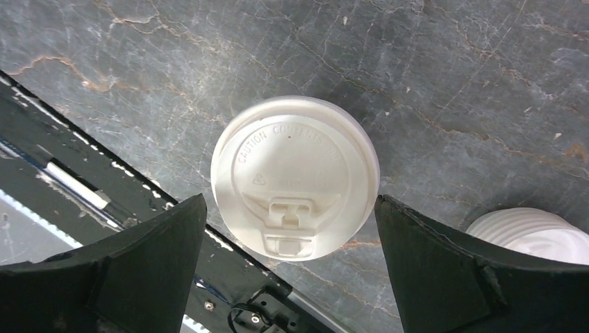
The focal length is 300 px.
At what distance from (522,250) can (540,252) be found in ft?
0.054

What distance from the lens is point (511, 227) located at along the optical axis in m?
0.230

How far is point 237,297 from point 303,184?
23.8 centimetres

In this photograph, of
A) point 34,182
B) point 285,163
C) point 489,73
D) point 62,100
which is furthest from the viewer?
point 34,182

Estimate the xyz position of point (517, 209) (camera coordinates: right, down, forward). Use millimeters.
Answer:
(186, 35, 246)

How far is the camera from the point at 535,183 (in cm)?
25.1

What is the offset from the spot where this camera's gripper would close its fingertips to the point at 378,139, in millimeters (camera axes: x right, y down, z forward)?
(75, -40, 106)

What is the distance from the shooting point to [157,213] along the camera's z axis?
31.0cm

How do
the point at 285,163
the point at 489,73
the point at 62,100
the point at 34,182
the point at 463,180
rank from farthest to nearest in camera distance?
the point at 34,182 > the point at 62,100 > the point at 463,180 > the point at 489,73 > the point at 285,163

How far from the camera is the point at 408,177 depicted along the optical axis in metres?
0.263

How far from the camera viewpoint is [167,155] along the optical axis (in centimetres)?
28.5

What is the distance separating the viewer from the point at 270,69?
247 mm

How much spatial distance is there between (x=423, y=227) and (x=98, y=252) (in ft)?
0.316

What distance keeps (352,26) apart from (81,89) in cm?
24.7

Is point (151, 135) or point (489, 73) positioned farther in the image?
point (151, 135)

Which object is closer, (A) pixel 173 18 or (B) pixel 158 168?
(A) pixel 173 18

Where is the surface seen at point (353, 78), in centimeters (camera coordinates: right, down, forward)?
(4.8, -7.2, 24.1)

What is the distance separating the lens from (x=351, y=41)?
233 mm

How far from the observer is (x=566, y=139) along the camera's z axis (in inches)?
9.30

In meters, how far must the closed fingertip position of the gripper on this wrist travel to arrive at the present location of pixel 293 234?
0.019

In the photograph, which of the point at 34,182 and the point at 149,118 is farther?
the point at 34,182

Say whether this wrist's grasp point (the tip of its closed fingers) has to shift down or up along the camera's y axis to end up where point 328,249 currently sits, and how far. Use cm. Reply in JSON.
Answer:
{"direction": "down", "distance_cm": 2.7}

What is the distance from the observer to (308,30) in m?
0.234

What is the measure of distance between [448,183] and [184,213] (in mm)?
227

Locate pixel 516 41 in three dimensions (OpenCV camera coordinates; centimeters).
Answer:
(16.4, -9.2, 21.8)

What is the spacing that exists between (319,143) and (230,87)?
14.5 cm

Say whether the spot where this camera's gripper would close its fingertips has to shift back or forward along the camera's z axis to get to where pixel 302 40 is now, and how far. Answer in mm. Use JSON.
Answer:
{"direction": "forward", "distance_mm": 87}
